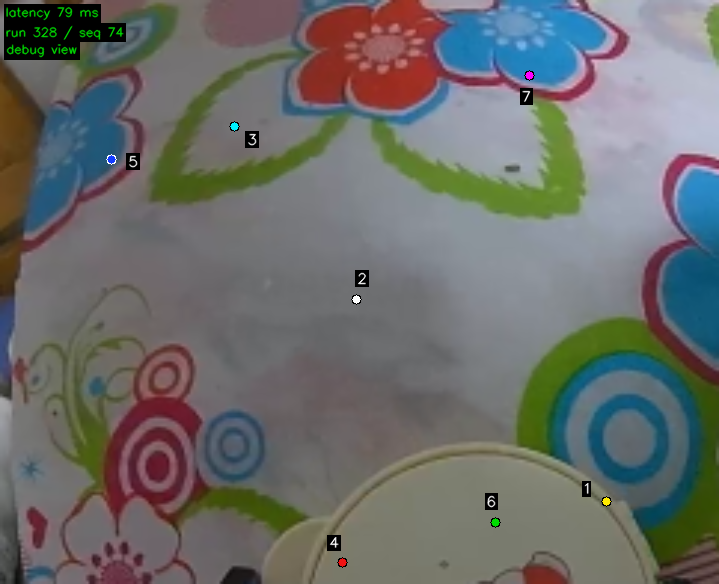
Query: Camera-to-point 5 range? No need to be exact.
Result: 19 centimeters
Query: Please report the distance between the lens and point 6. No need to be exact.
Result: 10 centimeters
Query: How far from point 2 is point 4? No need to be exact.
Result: 6 centimeters
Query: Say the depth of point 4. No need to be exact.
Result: 10 centimeters
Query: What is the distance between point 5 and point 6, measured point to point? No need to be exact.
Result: 17 centimeters
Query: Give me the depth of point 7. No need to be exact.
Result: 18 centimeters
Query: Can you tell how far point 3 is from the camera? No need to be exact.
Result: 18 centimeters
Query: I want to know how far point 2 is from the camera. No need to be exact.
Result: 14 centimeters
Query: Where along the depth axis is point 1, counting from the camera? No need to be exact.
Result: 10 centimeters
